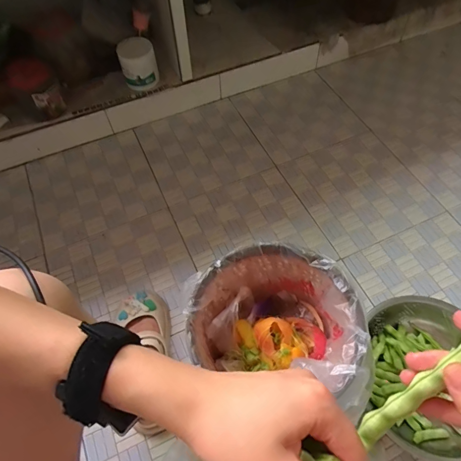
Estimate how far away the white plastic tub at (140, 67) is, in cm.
89.0
